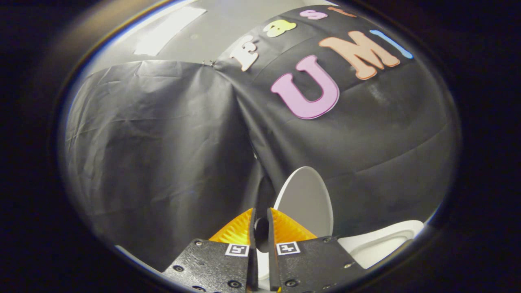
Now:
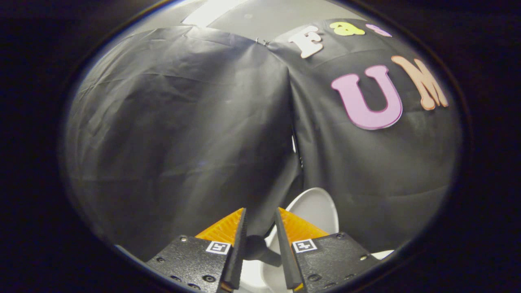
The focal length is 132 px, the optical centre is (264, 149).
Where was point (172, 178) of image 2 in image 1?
[160, 204]
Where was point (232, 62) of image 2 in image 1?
[183, 93]
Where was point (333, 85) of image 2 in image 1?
[272, 89]
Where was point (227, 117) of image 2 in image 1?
[188, 144]
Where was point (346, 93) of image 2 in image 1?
[285, 93]
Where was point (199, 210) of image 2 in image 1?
[189, 226]
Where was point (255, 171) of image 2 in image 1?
[224, 184]
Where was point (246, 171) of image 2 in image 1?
[216, 186]
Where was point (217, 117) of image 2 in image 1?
[180, 147]
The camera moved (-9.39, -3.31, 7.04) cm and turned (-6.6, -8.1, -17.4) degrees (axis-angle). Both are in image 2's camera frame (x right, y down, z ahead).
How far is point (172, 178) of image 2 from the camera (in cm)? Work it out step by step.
In image 1: (160, 204)
Lens distortion: too large to triangulate
Depth by eye ≈ 34.3 cm
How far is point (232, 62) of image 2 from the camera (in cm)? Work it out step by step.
In image 1: (183, 93)
Lens distortion: too large to triangulate
Depth by eye ≈ 59.7 cm
